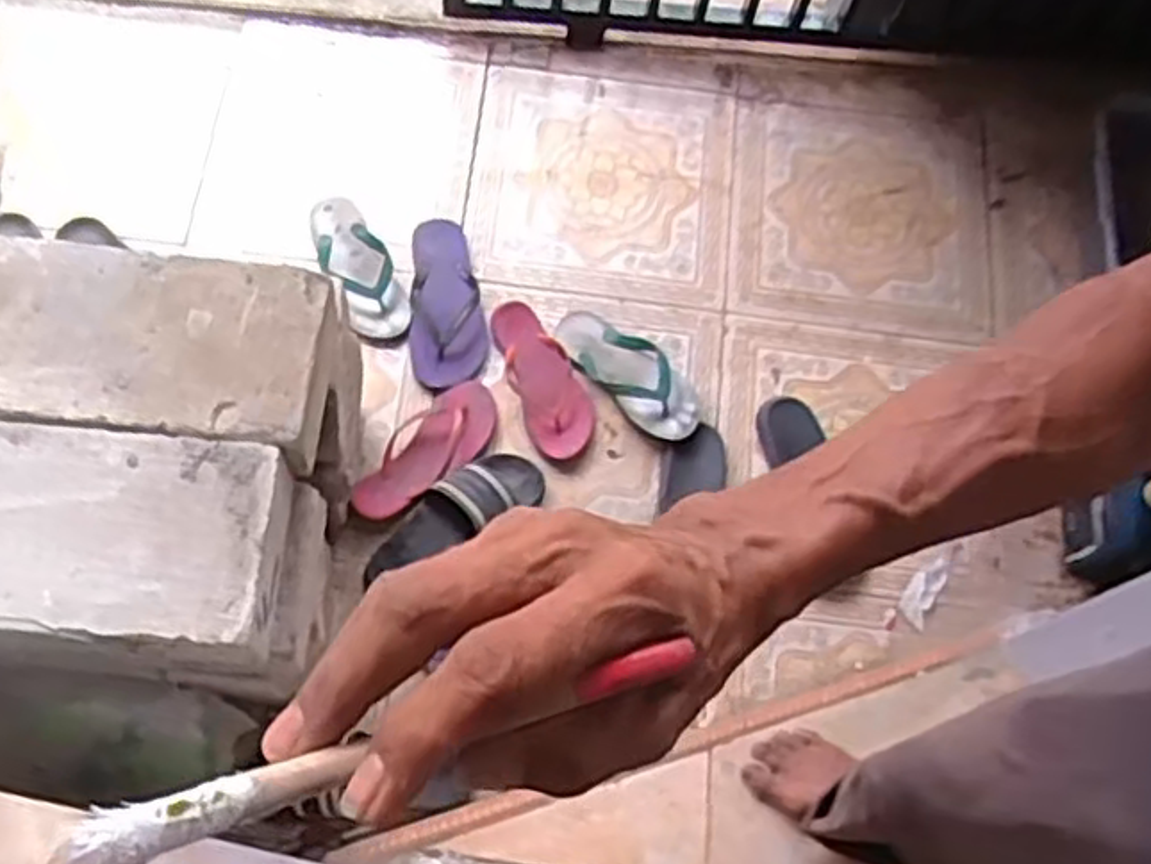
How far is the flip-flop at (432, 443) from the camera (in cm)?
143.7
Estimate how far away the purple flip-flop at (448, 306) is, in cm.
151.5
